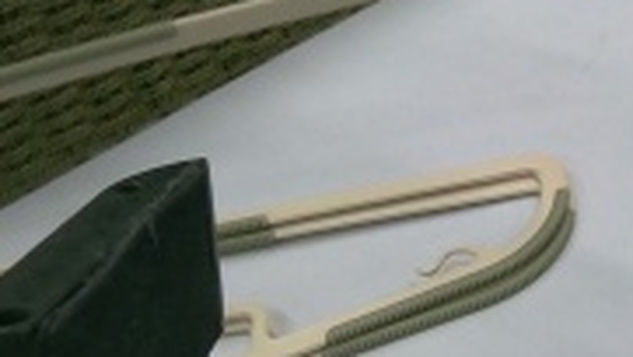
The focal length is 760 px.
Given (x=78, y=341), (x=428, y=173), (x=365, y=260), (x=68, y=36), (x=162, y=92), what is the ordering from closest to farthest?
(x=78, y=341)
(x=365, y=260)
(x=428, y=173)
(x=68, y=36)
(x=162, y=92)

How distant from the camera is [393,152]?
0.391 m

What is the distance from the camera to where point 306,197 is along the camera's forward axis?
1.230 ft

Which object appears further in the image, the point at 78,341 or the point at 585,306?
the point at 585,306

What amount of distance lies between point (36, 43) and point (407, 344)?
26.1 centimetres

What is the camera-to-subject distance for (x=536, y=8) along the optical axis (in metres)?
0.478

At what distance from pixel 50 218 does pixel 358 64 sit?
0.192m

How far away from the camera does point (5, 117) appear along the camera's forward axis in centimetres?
43.0

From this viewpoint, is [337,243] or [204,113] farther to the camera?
[204,113]

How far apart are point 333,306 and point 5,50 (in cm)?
22.6

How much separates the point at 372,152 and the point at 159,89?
0.486ft

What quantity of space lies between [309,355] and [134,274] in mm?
220

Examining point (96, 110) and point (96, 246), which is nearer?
point (96, 246)

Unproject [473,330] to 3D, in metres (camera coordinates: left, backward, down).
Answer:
(-0.059, -0.282, 0.057)

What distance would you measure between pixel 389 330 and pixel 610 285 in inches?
3.39

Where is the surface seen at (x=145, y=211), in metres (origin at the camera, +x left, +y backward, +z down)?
(0.018, -0.086, 0.003)

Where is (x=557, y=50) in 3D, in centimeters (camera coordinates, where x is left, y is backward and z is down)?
(-14.1, -42.9, -7.5)

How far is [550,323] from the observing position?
0.899 ft

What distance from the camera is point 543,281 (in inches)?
11.49

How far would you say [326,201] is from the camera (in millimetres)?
365

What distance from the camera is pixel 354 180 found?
38.2 centimetres

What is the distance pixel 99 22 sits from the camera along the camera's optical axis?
44.1 centimetres

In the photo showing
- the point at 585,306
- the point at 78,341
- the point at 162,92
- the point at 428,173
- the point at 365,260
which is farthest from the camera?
the point at 162,92
